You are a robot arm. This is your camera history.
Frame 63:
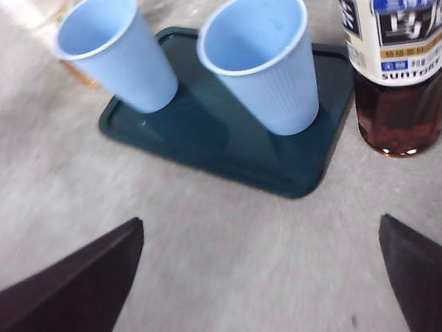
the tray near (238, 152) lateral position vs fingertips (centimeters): left by 2.2
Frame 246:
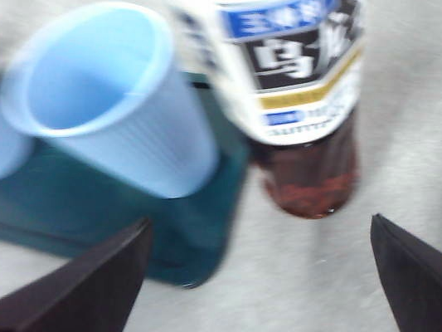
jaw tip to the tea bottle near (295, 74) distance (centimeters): 5.1
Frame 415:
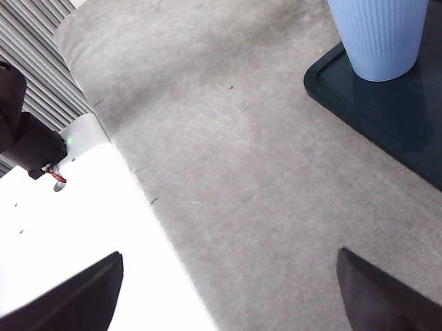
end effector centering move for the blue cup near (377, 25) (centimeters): right by 11.1, up by 7.6
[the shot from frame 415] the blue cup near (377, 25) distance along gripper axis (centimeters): 19.4
